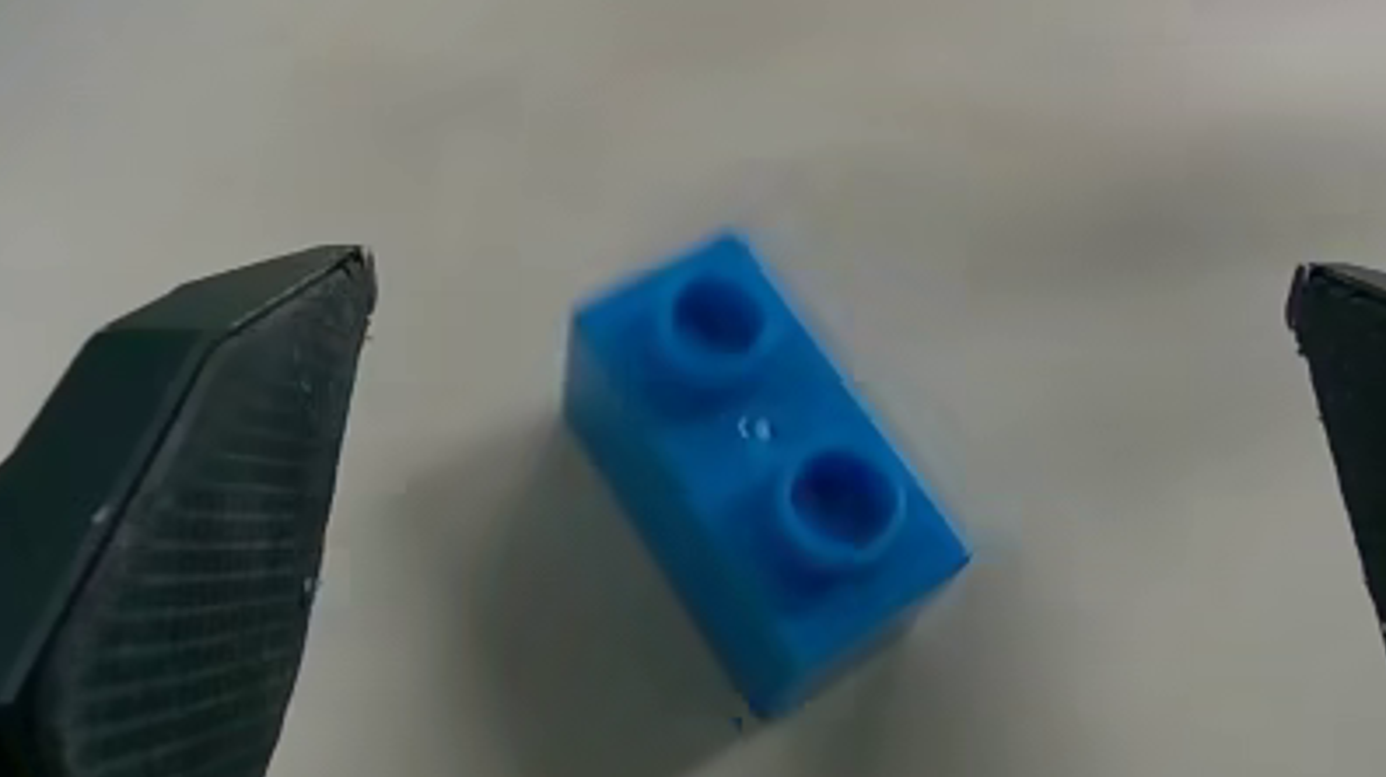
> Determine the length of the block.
3.5 centimeters
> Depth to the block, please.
11.1 centimeters
